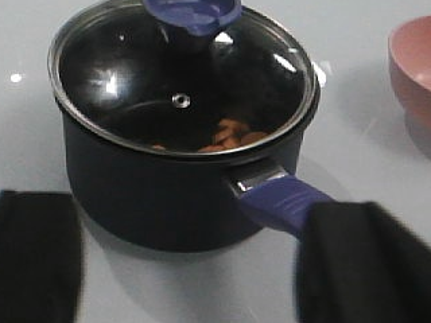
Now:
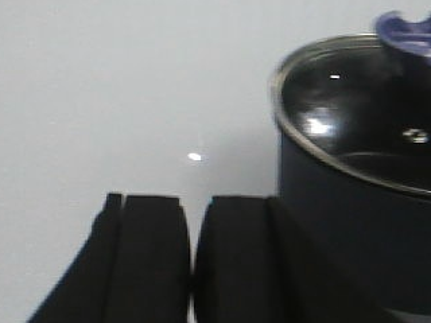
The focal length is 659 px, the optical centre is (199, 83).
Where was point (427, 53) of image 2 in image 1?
[190, 20]
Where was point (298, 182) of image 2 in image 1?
[81, 150]
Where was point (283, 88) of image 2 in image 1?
[60, 63]
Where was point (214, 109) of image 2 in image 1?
[8, 68]
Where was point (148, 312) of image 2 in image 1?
on the gripper
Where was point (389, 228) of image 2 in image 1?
[162, 185]
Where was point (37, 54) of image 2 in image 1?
out of view
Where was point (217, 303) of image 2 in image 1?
on the gripper
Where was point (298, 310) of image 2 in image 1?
on the gripper
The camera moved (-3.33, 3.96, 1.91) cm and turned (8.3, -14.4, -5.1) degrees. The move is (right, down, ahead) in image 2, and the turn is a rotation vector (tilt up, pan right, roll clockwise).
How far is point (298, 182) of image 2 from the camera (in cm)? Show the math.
In image 1: (81, 150)
Lens distortion: small
Corrected for the turn = (81, 150) rotated by (-8.3, 14.4, 5.1) degrees = (237, 244)
Disparity in y = 244 - 182 = 62 px
Pixels from centre = 244 - 83 = 161 px
Depth = (focal length · move down - pixels from centre · move ahead) / disparity = (659 · 3.96 - 161 · 1.91) / 62 = (2609.64 - 307.51) / 62 = 2302.13 / 62 = 37.1 cm
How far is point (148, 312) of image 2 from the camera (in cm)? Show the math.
In image 1: it moves with the camera, so can't triangulate
Depth by eye ≈ 8.2 cm
